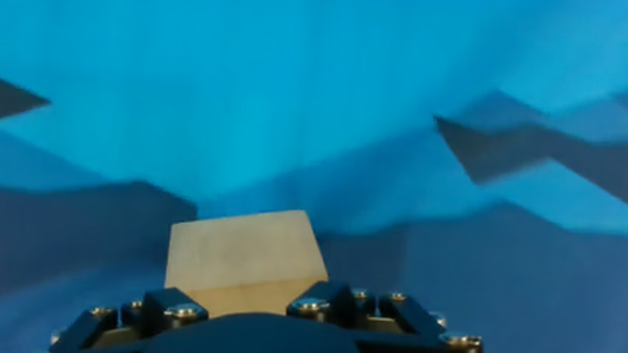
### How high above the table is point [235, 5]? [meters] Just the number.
0.000

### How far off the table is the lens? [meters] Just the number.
0.293

